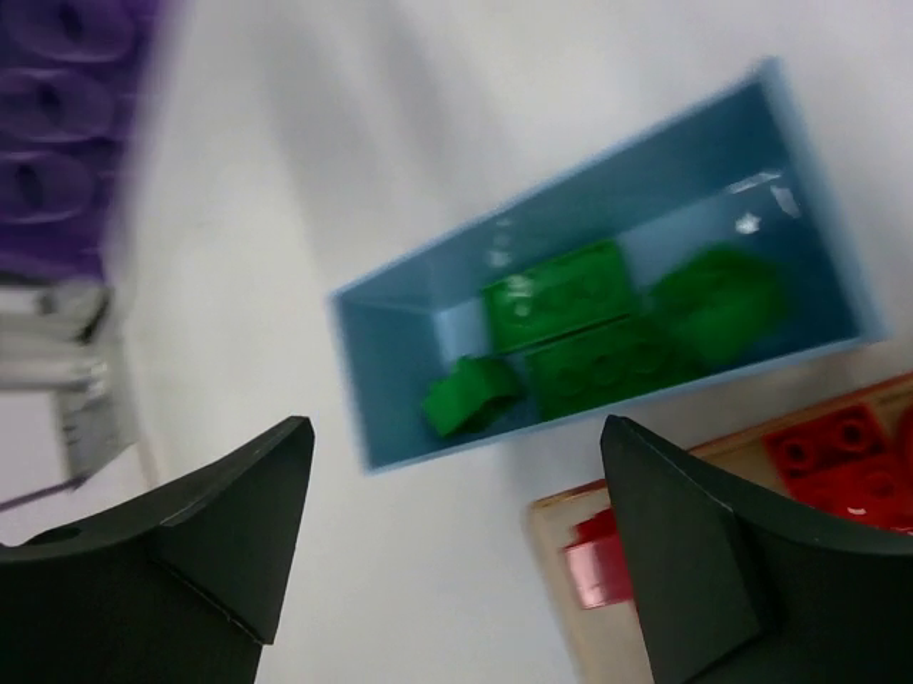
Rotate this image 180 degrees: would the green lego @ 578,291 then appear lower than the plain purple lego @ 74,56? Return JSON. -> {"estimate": "no"}
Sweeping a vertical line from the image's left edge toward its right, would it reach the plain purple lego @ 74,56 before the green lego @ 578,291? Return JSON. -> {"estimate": "yes"}
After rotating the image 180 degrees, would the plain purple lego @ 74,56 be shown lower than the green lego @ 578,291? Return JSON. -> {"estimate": "yes"}
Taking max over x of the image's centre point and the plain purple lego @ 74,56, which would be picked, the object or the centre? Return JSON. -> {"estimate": "the centre"}
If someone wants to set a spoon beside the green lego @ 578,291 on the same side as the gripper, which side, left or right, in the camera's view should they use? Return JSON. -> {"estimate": "left"}
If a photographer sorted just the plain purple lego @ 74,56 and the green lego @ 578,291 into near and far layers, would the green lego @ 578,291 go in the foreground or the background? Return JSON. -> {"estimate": "the background"}
